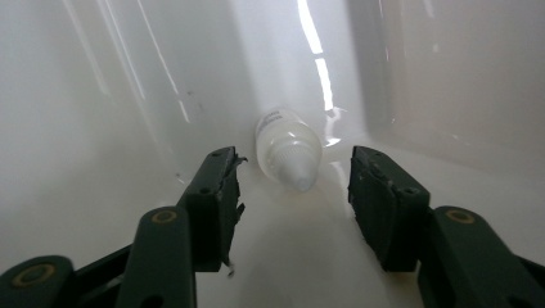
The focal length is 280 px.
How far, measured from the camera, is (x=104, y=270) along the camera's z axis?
2.47 inches

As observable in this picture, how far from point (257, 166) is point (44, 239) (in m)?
0.155

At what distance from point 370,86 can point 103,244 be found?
20.8cm

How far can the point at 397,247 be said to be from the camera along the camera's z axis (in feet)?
0.242

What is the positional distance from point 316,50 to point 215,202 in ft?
0.411

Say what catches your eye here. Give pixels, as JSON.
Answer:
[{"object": "small white squeeze bottle", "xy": [287, 149]}]

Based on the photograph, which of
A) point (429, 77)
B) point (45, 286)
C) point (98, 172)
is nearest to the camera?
point (45, 286)

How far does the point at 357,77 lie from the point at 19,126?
0.207m

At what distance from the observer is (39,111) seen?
0.166 meters

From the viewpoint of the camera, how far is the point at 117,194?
0.604 ft

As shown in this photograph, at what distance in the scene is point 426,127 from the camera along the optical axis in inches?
6.26

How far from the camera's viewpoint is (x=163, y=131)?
0.174 m

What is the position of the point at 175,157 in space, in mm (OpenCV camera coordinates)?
(-62, 2, 179)

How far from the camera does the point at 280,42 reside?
0.538 feet

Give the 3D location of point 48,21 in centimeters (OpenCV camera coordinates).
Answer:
(-12.3, -7.3, 15.3)

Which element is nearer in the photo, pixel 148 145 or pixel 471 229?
pixel 471 229

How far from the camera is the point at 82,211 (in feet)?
0.610

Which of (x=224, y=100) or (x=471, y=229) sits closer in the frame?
(x=471, y=229)
